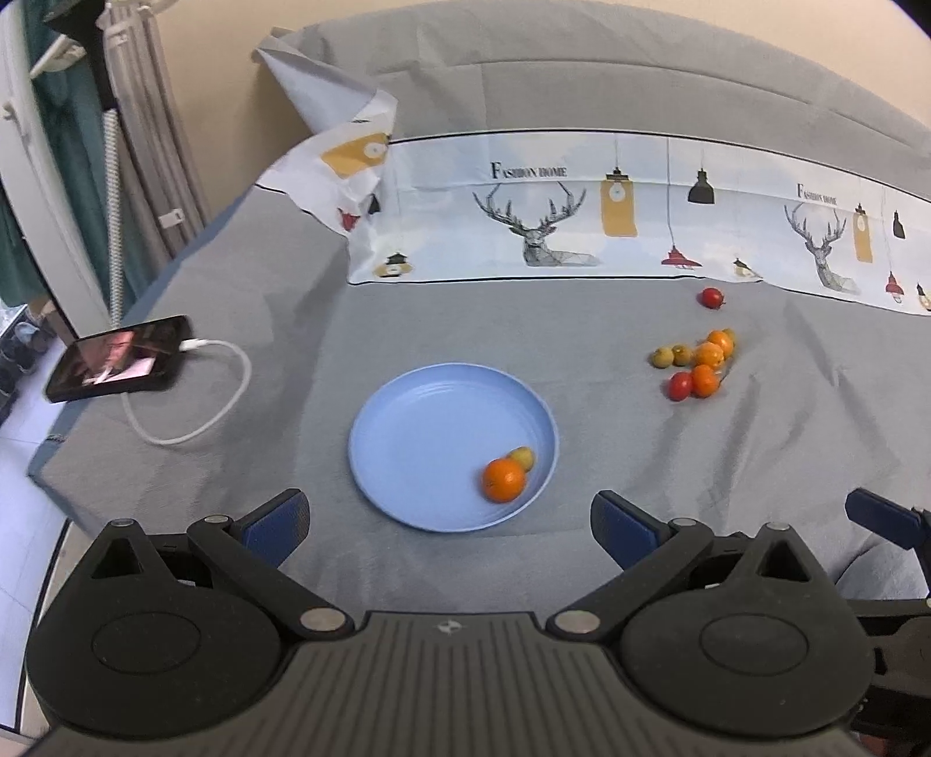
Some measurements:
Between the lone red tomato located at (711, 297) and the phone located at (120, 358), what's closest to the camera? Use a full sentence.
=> Of the lone red tomato located at (711, 297) and the phone located at (120, 358), nearest the camera position is the phone.
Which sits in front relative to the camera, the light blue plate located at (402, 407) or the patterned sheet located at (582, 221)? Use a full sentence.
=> Depth-wise, of the light blue plate located at (402, 407) and the patterned sheet located at (582, 221), the nearer is the light blue plate.
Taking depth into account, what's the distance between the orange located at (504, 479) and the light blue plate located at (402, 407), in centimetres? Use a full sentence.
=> From the orange located at (504, 479) to the light blue plate located at (402, 407) it is 14.3 centimeters.
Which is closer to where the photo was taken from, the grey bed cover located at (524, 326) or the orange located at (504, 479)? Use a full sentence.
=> Of the grey bed cover located at (524, 326) and the orange located at (504, 479), nearest the camera position is the orange.
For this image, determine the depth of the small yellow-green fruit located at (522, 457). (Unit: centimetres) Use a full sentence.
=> By my estimate, the small yellow-green fruit located at (522, 457) is 39.0 centimeters from the camera.
